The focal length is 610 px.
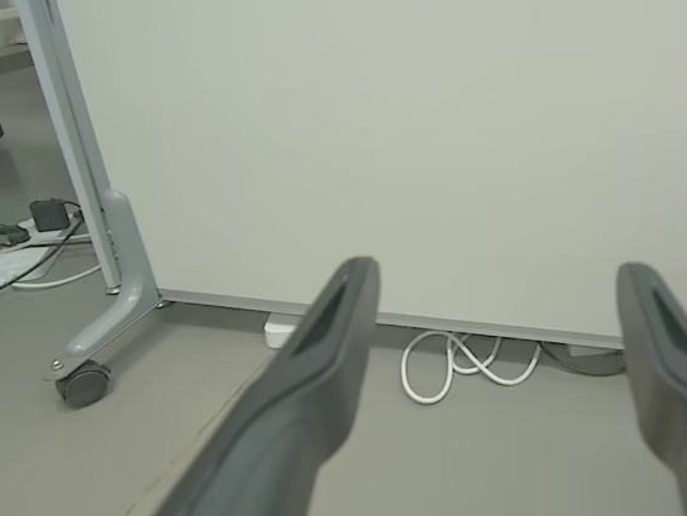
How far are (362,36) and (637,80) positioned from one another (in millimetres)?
313

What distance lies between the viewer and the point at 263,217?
887 millimetres

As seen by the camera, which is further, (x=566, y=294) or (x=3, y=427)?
(x=3, y=427)

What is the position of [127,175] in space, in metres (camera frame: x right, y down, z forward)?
(-0.296, -0.116, 0.950)

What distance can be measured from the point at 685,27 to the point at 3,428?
0.98 metres

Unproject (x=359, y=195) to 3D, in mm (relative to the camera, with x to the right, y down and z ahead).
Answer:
(21, -81, 807)

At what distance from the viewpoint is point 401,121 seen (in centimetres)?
73.1

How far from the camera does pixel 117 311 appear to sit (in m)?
0.99

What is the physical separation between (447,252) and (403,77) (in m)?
0.23

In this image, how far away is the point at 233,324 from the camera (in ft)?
3.48

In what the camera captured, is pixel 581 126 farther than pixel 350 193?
No

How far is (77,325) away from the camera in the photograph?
1128 millimetres

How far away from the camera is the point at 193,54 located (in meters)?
0.81

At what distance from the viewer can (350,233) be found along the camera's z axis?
843 millimetres

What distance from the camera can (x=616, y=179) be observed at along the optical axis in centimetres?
65.0

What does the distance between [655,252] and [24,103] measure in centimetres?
264.3

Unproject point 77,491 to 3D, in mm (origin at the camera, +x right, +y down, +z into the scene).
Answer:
(-303, 272, 797)

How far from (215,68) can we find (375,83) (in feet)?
0.69

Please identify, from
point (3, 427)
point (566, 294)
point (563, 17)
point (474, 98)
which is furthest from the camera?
point (3, 427)

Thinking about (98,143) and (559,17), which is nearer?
(559,17)

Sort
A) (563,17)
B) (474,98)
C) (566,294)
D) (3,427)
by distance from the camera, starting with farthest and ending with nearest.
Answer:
(3,427), (566,294), (474,98), (563,17)

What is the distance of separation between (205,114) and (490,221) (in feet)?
1.28

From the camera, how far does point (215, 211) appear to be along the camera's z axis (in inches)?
36.13
